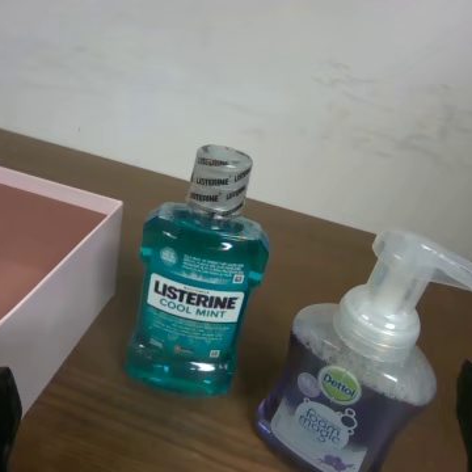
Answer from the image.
[request] Does the pump bottle @ (355,386) lie on the left-hand or right-hand side of the gripper?
[reply] That's right.
[request] Along the gripper's forward direction, how far do the fingertips have left to the pump bottle @ (355,386)? (in m)
[reply] 0.096 meters forward.
[request] how far forward must the claw go to be level with the teal mouthwash bottle @ (205,244)
(in m)
[reply] 0.142 meters in the pointing direction.
